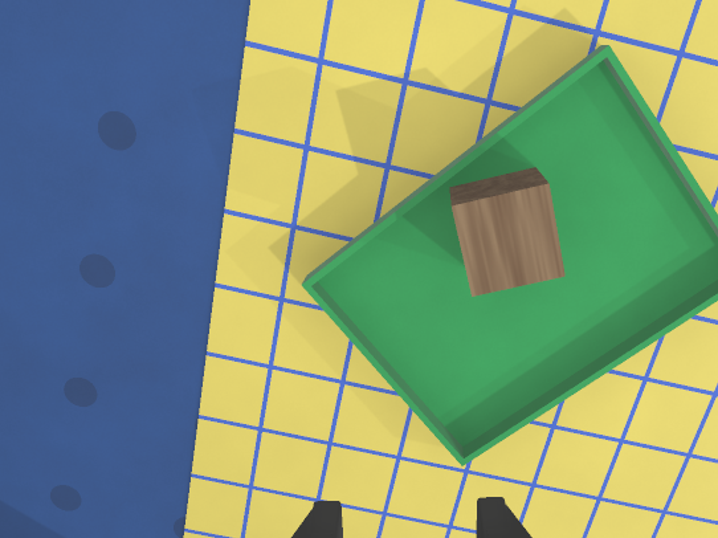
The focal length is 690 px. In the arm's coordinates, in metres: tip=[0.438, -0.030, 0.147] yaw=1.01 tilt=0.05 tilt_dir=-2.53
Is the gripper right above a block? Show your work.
Block: pixel (508, 231)
Going straight down, the gripper lands at: (421, 309)
Gap right in the picture ≈ 0.031 m
Gap up in the picture ≈ 0.041 m
Picture right, in the arm's axes = (cos(yaw), sin(yaw)) = (cos(1.01), sin(1.01)) = (0.532, 0.847)
Picture up, in the arm's axes = (-sin(yaw), cos(yaw)) = (-0.847, 0.532)
Move = gap right × picture right + gap up × picture up = 0.031 × (0.532, 0.847) + 0.041 × (-0.847, 0.532) = (-0.018, 0.048) m
Target = tip + move = (0.438, -0.030) + (-0.018, 0.048) = (0.420, 0.018) m
Distance to move = √((-0.018)² + 0.048²) = 0.051 m
Lined up (within 0.02 m)? 0.051 ≥ 0.02, so no
